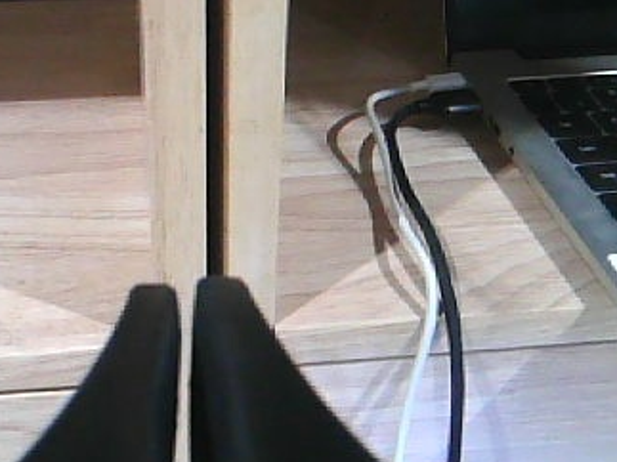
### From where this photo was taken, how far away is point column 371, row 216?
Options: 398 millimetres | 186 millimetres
398 millimetres

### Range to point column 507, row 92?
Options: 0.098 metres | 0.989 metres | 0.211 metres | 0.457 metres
0.457 metres

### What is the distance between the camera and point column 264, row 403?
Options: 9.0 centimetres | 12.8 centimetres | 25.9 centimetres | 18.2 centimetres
9.0 centimetres

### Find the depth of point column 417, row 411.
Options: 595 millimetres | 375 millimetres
375 millimetres

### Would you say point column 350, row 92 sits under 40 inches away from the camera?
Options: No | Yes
Yes

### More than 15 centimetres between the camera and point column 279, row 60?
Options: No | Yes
Yes

